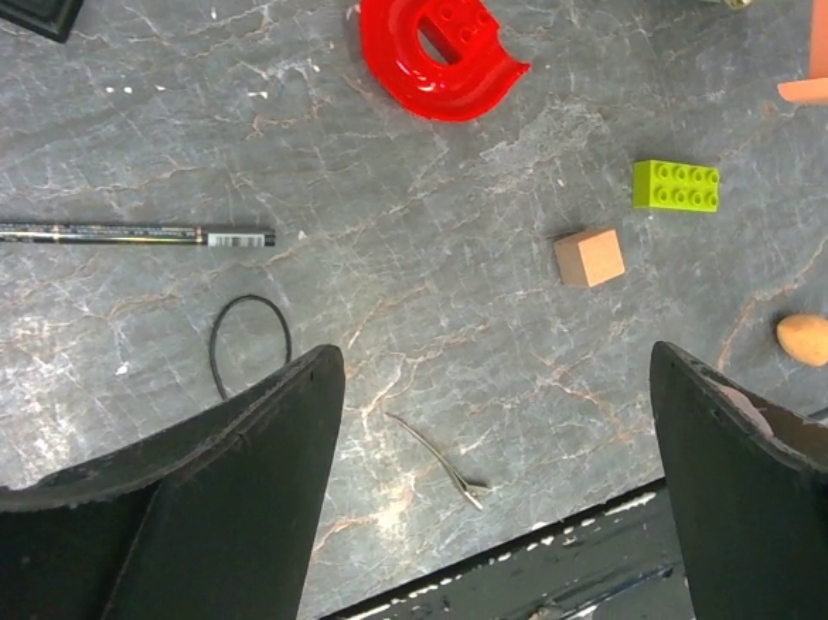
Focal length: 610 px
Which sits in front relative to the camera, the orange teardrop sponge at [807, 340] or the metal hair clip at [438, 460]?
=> metal hair clip
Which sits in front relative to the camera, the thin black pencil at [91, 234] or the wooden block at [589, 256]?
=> thin black pencil
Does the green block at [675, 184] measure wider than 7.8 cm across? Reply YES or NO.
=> NO
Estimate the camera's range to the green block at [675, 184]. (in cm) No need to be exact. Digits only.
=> 42
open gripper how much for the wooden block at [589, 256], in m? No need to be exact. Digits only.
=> 0.04
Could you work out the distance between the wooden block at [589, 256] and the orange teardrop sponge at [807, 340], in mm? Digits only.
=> 224
